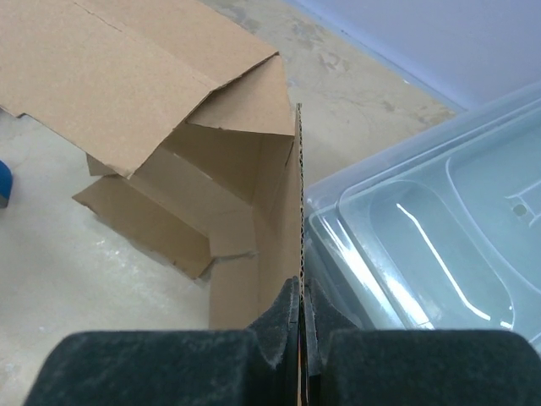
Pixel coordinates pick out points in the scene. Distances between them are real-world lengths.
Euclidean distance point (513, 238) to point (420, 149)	9.7 centimeters
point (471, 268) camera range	24.1 centimeters
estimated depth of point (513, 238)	25.4 centimeters
